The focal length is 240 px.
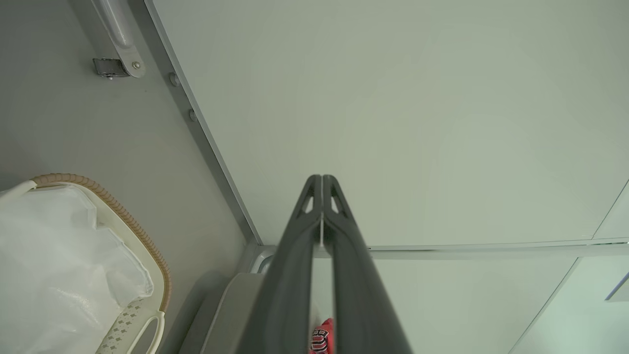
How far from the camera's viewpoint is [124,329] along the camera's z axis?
14.86 inches

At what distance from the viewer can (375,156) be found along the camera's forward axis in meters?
0.659

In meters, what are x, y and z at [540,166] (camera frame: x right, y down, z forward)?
(0.574, -0.005, 0.589)

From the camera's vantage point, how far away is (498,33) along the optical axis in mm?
446

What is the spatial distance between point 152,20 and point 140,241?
0.545 metres

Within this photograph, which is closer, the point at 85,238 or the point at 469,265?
the point at 85,238

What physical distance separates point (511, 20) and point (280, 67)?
18.44 inches

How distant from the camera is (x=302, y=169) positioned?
0.718 m

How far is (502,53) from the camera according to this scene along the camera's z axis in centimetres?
46.3

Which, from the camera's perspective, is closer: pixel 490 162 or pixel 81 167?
pixel 81 167

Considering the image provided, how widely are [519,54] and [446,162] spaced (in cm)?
28.0

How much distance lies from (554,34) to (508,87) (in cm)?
11.6

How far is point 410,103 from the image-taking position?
1.830 ft

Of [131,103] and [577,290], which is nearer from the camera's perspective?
[131,103]

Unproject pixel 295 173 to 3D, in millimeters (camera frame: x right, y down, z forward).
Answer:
(-62, 16, 730)

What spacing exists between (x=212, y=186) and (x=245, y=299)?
379mm

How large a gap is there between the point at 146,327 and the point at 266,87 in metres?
0.535

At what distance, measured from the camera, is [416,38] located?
1.567 ft

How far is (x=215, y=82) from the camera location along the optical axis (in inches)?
23.44

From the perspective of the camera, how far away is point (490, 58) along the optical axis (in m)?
0.472

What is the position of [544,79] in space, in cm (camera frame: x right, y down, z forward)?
(47.5, -18.4, 47.5)

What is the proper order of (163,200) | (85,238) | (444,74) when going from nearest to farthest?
(85,238), (444,74), (163,200)

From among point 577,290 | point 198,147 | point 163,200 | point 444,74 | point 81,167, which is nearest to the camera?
point 81,167
